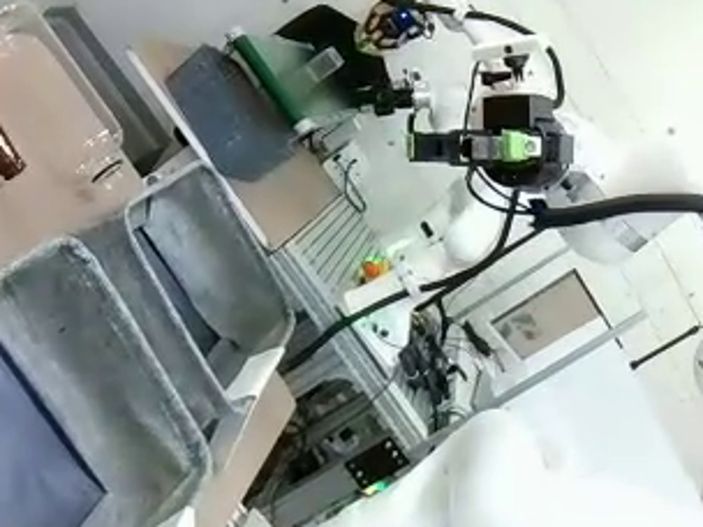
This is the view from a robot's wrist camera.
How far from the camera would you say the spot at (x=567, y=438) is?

Its depth is about 2013 millimetres.

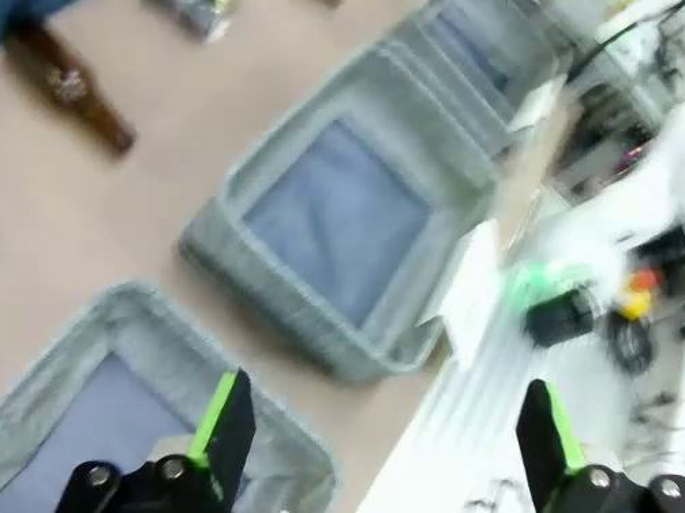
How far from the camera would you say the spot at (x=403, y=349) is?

Its depth is about 447 millimetres.

